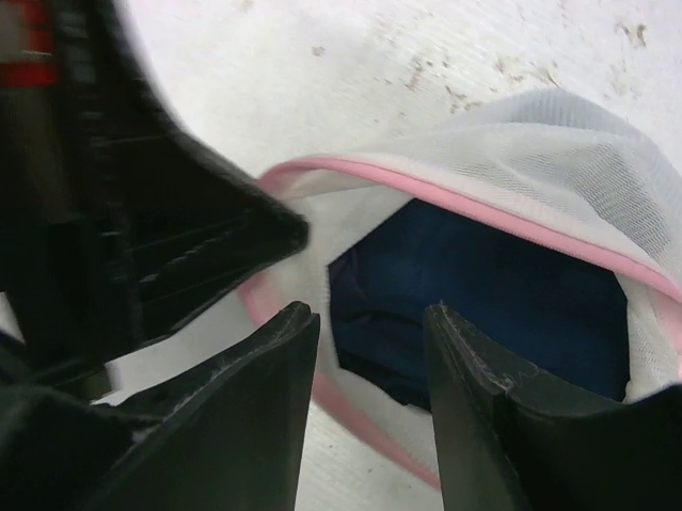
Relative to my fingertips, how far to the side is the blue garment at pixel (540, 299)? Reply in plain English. Looks like 7.4 centimeters to the right.
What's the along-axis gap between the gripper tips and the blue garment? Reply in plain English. Still 3.4 centimeters.
